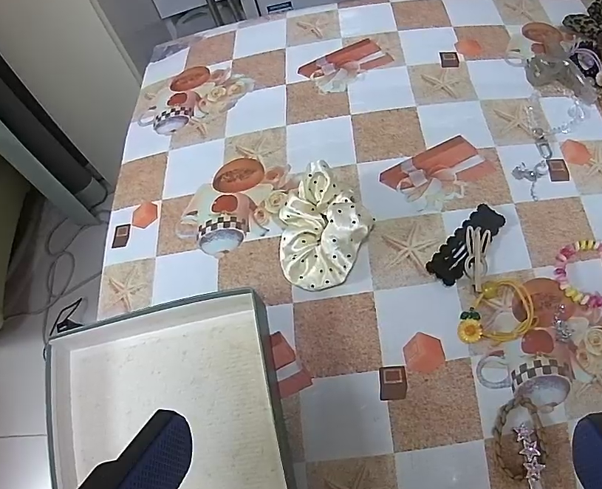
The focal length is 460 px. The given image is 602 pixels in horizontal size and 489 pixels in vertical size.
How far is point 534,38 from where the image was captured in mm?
452

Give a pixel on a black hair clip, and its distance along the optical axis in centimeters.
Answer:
(467,244), 34.8 centimeters

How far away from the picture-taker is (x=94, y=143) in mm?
1102

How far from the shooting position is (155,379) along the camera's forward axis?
1.186 ft

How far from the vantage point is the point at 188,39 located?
22.54 inches

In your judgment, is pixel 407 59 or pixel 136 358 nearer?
pixel 136 358

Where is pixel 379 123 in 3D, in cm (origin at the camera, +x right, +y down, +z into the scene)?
(7.5, -12.0, 43.6)

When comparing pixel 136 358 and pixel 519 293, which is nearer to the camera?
pixel 519 293

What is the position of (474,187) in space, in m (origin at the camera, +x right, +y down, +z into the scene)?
(0.152, -0.053, 0.382)

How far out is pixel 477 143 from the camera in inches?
15.85

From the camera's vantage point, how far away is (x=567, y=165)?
1.219 feet

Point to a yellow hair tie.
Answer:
[497,318]

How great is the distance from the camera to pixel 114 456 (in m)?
0.337

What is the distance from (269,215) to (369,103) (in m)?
0.157

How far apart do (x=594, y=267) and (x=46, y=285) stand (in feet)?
4.279

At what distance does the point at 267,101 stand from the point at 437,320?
0.297 metres

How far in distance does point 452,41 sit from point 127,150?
39.3 cm

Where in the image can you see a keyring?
[545,134]

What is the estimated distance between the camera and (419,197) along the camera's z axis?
38.9 cm

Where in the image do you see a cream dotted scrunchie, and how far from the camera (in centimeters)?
(320, 226), 37.7 centimeters

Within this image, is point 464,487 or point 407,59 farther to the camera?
point 407,59

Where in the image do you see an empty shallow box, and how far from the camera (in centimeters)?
[221, 480], 31.2 centimeters

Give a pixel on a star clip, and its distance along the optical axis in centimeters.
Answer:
(523, 448), 27.2 centimeters
